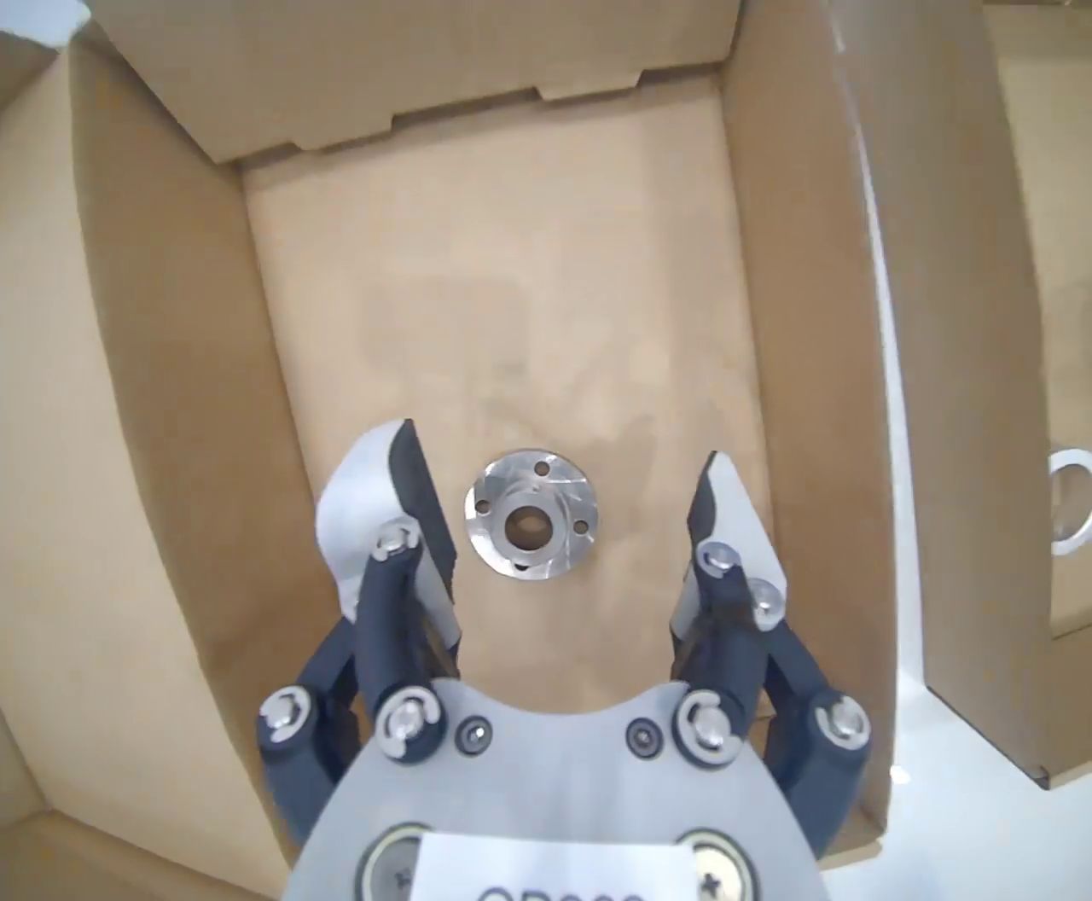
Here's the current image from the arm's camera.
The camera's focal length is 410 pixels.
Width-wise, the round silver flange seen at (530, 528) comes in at 2 in.
